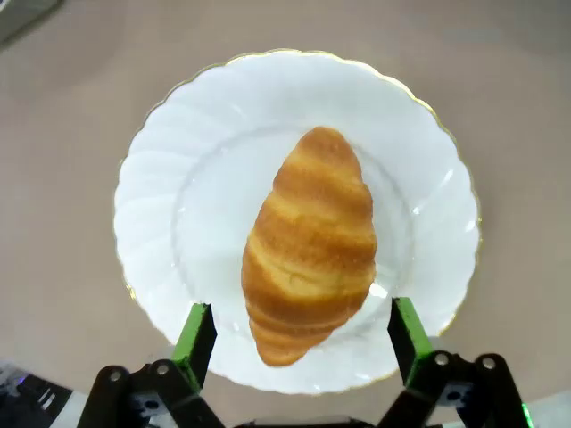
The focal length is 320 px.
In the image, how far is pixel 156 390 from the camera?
90 mm

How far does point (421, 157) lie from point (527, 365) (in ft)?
0.722

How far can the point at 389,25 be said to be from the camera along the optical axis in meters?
0.142

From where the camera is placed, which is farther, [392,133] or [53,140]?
[53,140]

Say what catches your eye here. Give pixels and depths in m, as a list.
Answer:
- bread (309, 240): 0.142 m
- round white plate (161, 177): 0.176 m

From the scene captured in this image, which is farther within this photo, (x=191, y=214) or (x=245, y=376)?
(x=245, y=376)

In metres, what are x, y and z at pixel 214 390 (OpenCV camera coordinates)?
(-0.063, 0.150, 0.251)

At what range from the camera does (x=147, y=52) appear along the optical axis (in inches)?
6.35

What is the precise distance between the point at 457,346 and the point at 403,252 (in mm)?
101

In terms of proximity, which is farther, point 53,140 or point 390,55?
point 53,140

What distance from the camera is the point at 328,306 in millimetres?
148

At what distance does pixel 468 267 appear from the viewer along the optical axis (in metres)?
0.166

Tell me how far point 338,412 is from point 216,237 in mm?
187

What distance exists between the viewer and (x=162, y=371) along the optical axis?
0.099 m

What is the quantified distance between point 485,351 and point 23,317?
18.24 inches

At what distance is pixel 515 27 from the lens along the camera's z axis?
5.00 inches

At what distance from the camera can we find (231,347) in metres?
0.214

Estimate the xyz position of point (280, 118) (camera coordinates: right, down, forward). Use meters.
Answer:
(-0.003, -0.052, 0.158)
